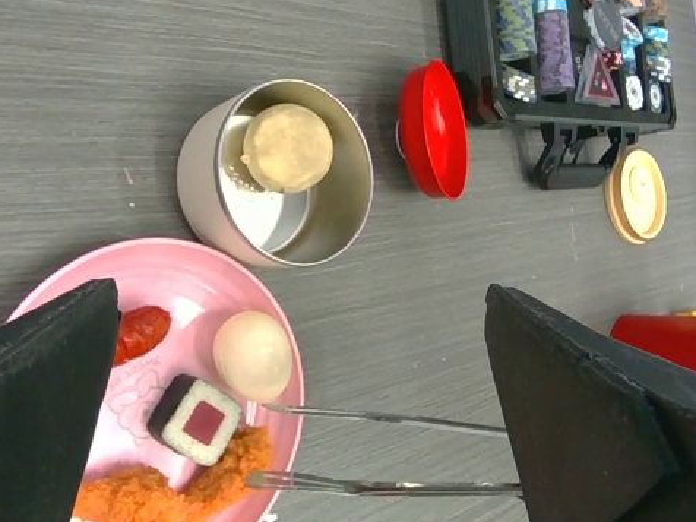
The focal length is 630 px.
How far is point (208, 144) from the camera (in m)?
0.369
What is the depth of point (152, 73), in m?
0.403
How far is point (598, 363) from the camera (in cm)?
9.2
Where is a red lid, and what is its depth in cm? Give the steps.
Location: (427, 164)
Opposite edges: (427, 65), (436, 196)
Apparent size = √((436 - 427)² + (196 - 65)²) = 131 px
True size ≈ 10.2 cm
Distance = focal length · true size / apparent size = 630 · 10.2 / 131 = 49.1 cm
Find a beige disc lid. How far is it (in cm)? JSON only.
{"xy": [635, 190], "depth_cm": 72.8}
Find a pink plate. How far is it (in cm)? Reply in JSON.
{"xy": [174, 274], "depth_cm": 38.3}
